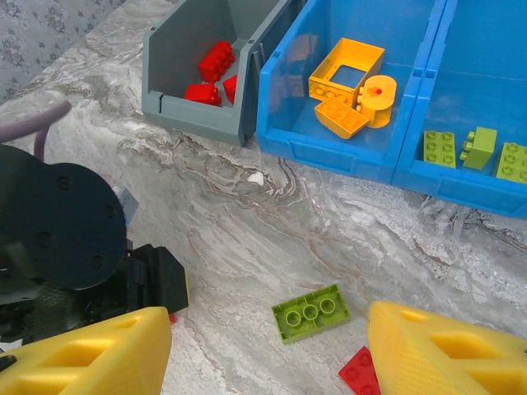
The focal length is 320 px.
### If someone said the camera shows the lime green lego located at column 319, row 310 on the gripper's right, would you agree or disagree?
Agree

### With the picture turned half a revolution, where would the gripper lie relative to the lime green lego located at column 319, row 310, left or right?
Right

